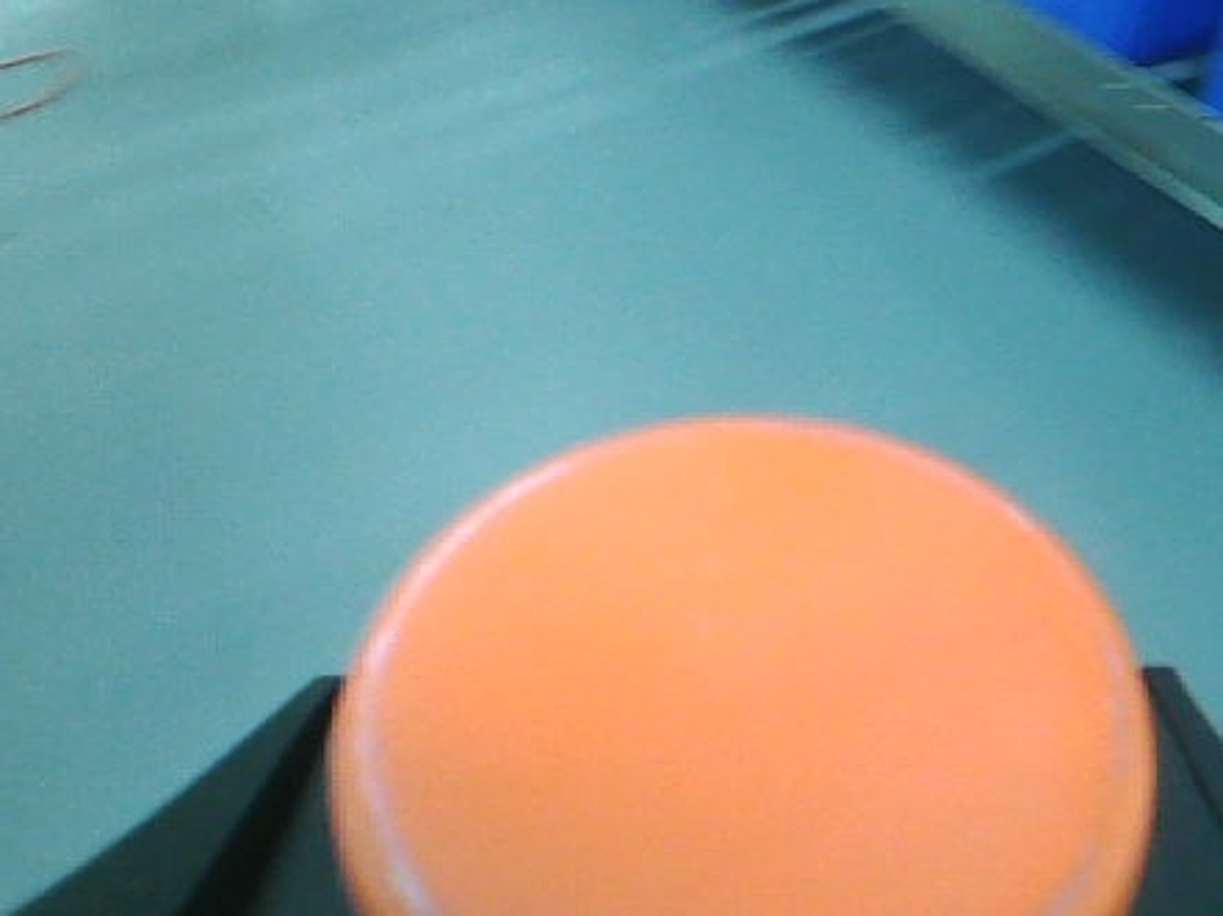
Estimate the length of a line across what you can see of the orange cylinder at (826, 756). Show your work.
Physical size ≈ 5.1 cm
Endpoints: (327, 756), (1155, 756)
Size in pixels = 1155 - 327 = 828 px
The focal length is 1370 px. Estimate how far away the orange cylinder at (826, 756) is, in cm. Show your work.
Depth = focal length · physical size / size in pixels = 1370 · 5.1 / 828 = 8.4 cm
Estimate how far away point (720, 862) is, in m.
0.077
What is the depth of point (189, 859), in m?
0.088
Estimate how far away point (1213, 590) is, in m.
1.545
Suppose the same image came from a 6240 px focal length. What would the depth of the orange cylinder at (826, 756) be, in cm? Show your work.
Depth = focal length · physical size / size in pixels = 6240 · 5.1 / 828 = 38.4 cm
